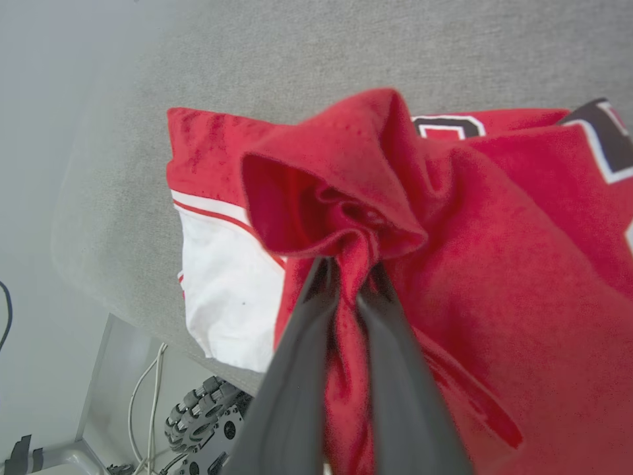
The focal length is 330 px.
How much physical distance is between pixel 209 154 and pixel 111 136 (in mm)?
294

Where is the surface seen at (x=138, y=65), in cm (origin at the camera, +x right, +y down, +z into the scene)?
(-23.4, -22.7, 43.6)

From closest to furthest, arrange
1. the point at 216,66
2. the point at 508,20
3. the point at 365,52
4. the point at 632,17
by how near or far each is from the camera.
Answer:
the point at 632,17 < the point at 508,20 < the point at 365,52 < the point at 216,66

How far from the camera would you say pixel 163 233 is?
313 mm

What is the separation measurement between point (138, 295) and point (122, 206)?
4.21 inches

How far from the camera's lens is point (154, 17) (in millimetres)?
458

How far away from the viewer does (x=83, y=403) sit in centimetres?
90.7

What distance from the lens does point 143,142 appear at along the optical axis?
368 mm

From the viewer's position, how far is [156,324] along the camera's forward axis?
305mm

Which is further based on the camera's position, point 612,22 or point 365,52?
point 365,52

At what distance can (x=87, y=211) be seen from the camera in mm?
434

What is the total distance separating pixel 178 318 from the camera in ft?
0.933

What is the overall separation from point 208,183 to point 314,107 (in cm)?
8.8

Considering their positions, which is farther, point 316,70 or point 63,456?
point 63,456

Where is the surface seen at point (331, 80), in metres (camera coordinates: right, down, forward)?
(0.010, -0.106, 0.218)

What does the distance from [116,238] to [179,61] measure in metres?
0.206

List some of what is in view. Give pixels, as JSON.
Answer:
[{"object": "garment", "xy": [516, 250]}]

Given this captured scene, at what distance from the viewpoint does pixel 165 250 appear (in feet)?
1.009
